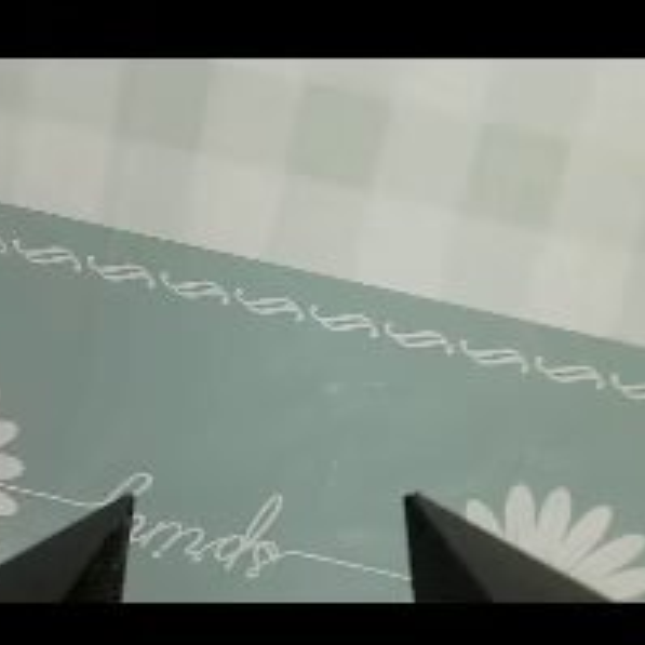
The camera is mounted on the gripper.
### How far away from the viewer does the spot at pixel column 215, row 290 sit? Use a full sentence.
The spot at pixel column 215, row 290 lies at roughly 0.347 m from the camera.

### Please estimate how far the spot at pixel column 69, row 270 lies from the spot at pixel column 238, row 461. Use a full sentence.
The distance from the spot at pixel column 69, row 270 to the spot at pixel column 238, row 461 is 0.122 m.

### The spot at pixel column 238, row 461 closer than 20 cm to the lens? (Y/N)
N

